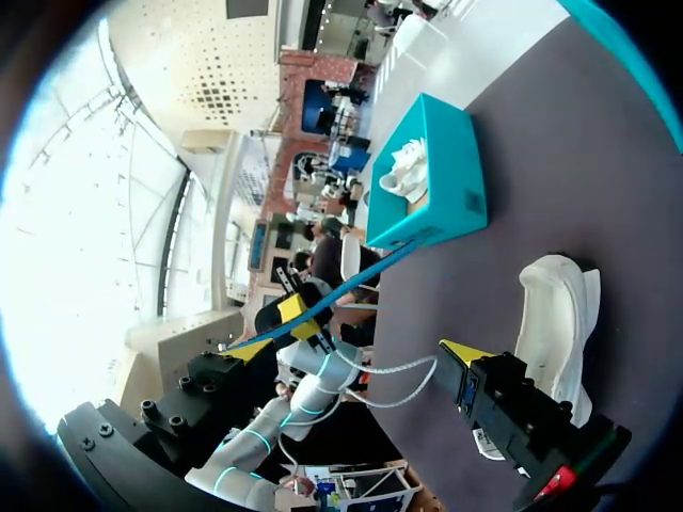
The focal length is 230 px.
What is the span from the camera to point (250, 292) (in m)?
6.85

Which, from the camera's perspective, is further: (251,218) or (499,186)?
(251,218)

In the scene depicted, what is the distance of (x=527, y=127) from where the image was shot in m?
0.26

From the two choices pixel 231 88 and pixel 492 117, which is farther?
pixel 231 88

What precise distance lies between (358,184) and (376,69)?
360.9 centimetres

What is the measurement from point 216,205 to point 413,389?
758.8 centimetres

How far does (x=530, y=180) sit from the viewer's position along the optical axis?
0.27 metres

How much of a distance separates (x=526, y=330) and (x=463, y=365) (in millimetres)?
185

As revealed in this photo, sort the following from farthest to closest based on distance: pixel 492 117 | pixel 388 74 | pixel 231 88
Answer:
1. pixel 231 88
2. pixel 388 74
3. pixel 492 117

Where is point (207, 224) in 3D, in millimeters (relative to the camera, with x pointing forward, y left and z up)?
(6187, 4968, 1247)

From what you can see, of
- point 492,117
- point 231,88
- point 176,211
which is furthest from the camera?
point 176,211

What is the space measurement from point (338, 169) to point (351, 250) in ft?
11.15

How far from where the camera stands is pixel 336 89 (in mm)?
4915

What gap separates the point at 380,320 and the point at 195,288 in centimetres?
775.1

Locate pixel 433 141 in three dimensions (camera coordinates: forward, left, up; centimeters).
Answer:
(36.0, -14.2, 22.6)

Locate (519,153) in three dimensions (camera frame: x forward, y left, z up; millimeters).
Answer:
(288, -288, 194)

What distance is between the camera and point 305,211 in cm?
498.8

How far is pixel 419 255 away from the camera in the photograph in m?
0.64

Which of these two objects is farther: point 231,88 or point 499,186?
point 231,88

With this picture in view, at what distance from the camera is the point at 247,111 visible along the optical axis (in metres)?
5.10

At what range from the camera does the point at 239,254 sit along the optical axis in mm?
6980

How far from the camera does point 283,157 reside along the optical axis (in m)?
5.95

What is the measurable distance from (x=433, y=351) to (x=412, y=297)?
19.4 cm
